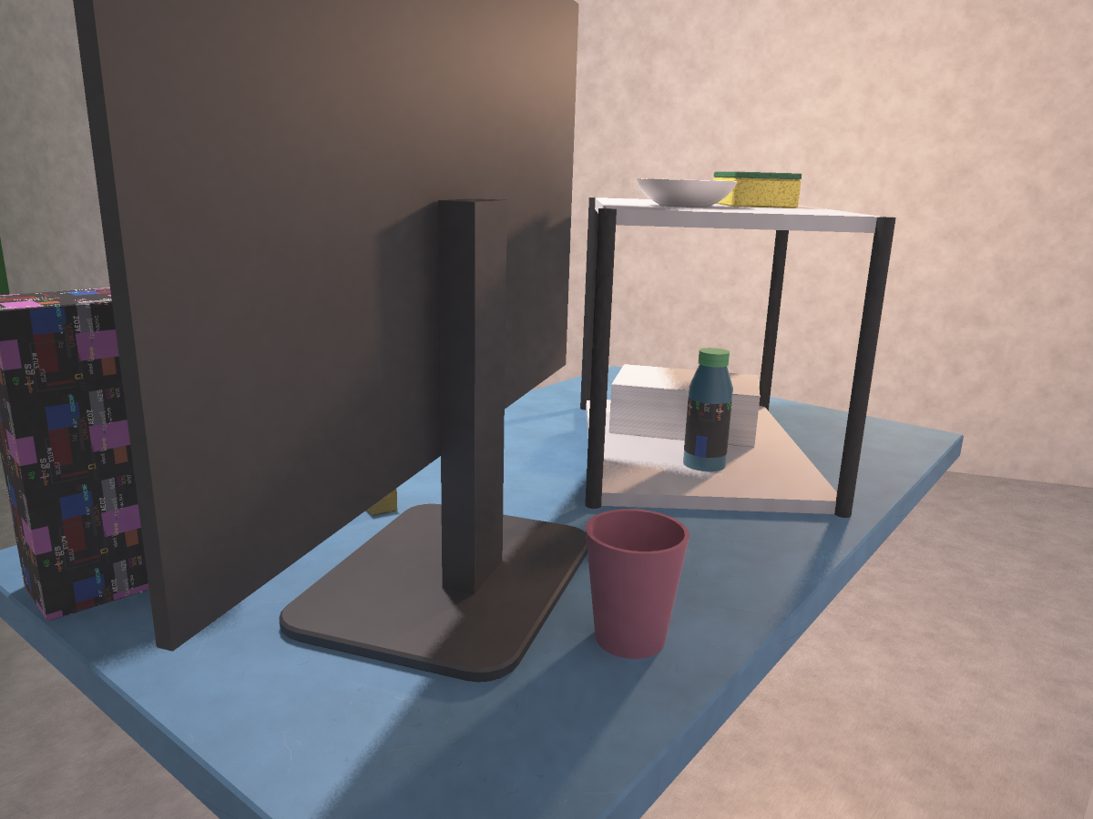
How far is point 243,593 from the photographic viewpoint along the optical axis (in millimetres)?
357

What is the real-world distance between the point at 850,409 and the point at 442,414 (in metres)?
0.39

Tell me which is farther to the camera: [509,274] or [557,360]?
[557,360]

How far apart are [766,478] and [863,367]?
0.15m

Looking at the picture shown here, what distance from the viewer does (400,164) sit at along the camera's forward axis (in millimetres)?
446

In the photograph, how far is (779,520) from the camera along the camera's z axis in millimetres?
725

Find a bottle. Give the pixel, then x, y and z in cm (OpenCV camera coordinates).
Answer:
(709, 412), at (16.1, 0.3, 78.4)

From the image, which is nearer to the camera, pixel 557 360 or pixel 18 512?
pixel 18 512

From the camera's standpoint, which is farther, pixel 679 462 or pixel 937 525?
pixel 937 525

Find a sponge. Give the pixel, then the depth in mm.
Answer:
(761,189), 795 mm

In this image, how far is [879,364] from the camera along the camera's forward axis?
112.01 inches

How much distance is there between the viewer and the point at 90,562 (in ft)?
1.78

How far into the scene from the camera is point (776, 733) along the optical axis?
1.49 meters

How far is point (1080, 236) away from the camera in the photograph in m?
2.57

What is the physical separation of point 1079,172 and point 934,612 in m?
1.58

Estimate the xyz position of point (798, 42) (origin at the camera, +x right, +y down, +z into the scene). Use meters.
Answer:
(0.840, -1.225, 2.642)

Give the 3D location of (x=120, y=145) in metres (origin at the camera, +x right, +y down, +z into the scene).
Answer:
(-0.143, -0.089, 0.267)

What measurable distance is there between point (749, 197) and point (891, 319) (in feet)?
7.35

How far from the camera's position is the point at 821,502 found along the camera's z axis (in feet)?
2.42
